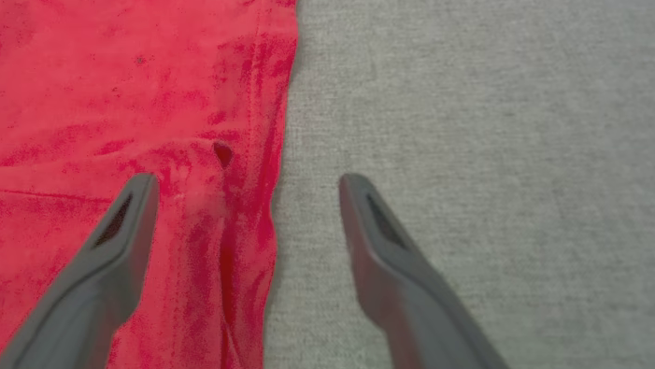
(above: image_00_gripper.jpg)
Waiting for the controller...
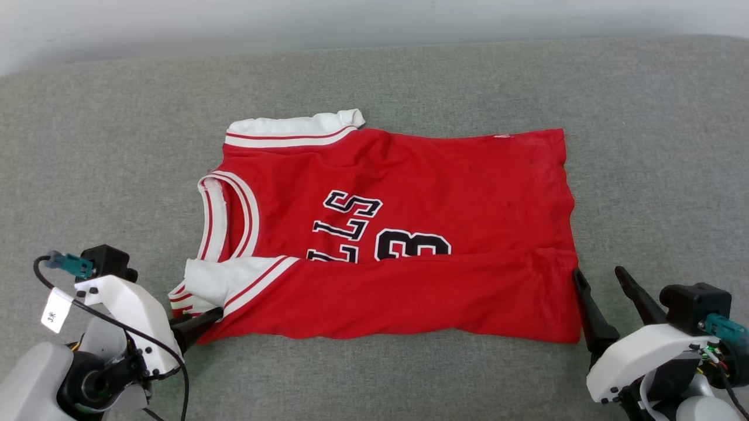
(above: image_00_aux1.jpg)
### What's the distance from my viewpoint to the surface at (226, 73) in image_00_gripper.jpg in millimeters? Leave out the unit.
172

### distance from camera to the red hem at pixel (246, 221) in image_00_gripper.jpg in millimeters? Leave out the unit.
147

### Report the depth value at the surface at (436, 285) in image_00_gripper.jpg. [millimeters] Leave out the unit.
80

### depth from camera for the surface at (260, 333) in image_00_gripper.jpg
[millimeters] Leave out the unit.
137

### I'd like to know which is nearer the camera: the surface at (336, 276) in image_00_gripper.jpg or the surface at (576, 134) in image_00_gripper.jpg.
surface at (336, 276) in image_00_gripper.jpg

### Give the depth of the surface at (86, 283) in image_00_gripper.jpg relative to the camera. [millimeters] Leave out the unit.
71

